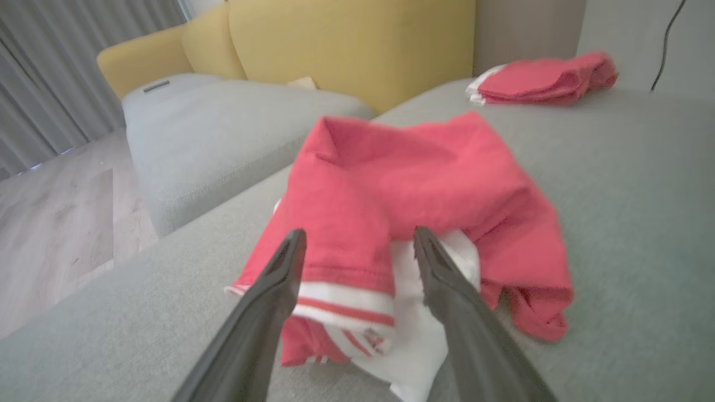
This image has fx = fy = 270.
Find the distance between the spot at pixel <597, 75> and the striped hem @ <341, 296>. Approximately 49.2 cm.
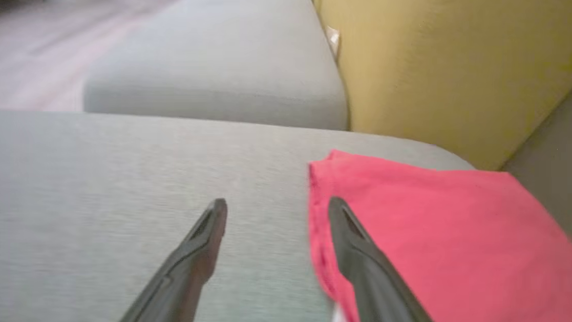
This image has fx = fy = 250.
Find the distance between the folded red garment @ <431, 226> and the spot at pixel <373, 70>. Approximately 38.2 cm.
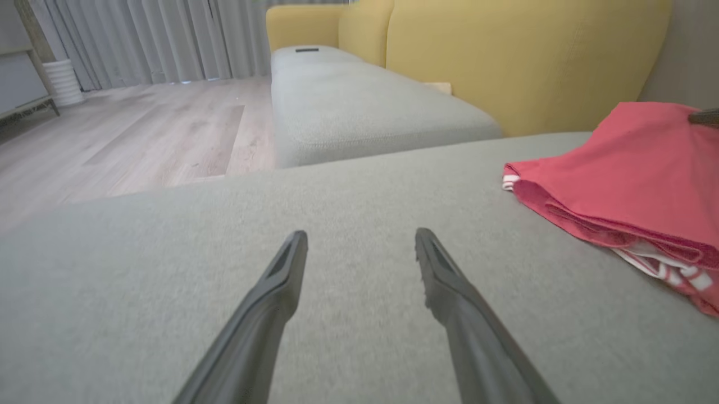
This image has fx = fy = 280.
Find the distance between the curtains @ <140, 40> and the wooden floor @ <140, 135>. Approximately 205.5 cm.
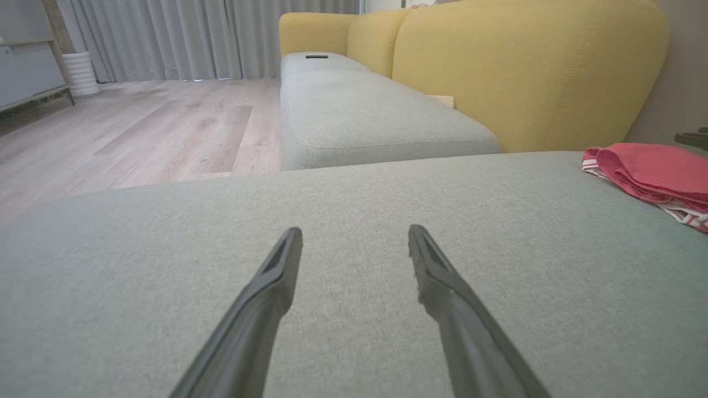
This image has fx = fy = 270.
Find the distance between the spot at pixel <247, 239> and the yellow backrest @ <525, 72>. Approximately 77.7 cm.
